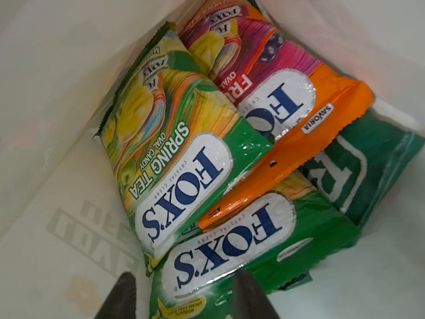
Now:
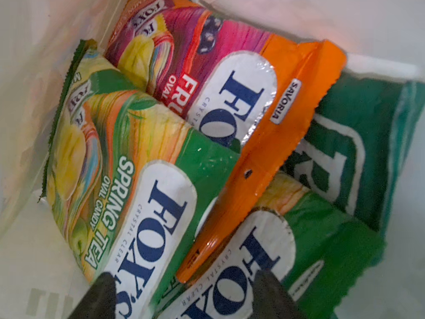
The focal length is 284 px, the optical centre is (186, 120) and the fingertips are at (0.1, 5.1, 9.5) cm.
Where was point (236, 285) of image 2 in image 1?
[243, 239]
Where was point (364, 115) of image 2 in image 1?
[374, 146]
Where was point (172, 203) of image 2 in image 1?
[211, 167]
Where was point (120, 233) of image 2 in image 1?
[163, 178]
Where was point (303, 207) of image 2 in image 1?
[309, 199]
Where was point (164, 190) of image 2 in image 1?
[208, 156]
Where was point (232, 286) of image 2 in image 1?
[239, 239]
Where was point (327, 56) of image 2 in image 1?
[360, 94]
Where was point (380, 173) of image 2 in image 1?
[372, 188]
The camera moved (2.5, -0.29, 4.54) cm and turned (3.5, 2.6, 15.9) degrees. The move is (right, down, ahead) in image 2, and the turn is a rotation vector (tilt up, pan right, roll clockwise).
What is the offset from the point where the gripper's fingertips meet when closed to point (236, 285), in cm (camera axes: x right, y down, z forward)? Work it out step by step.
Match in image 1: (243, 239)
Lens distortion: small
Without the rotation = (243, 239) rotated by (-3.5, -2.6, -15.9) degrees = (264, 239)
Disparity in y = 239 - 285 = -46 px
Pixels from centre = 239 - 120 = 119 px
Depth = (focal length * move down - pixels from centre * move ahead) / disparity = (284 * (-0.29) - 119 * 4.54) / (-46) = (-82.36 - 540.26) / (-46) = -622.62 / (-46) = 13.5 cm
Right of the camera ≈ 2.4 cm
Down from the camera ≈ 7.3 cm
Offset = (right, down, depth) - fingertips = (2.4, 7.3, 13.5) - (0.1, 5.1, 9.5) = (2.3, 2.2, 4.0) cm
Is that point where the fingertips would close? no
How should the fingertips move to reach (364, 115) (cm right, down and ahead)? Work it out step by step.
Match in image 1: (374, 146)
Lens distortion: small
Without the rotation = (374, 146) rotated by (-3.5, -2.6, -15.9) degrees = (359, 113)
Disparity in x = 359 - 364 = -5 px, too small to triangulate
Depth ≈ 11.9 cm
Right of the camera = (x - centre x) * depth / focal length = (364 - 186) * 11.9 / 284 = 7.5 cm
Down from the camera = (y - centre y) * depth / focal length = (115 - 120) * 11.9 / 284 = -0.2 cm
Offset = (right, down, depth) - fingertips = (7.5, -0.2, 11.9) - (0.1, 5.1, 9.5) = (7.4, -5.3, 2.4) cm
Is that point where the fingertips would close? no
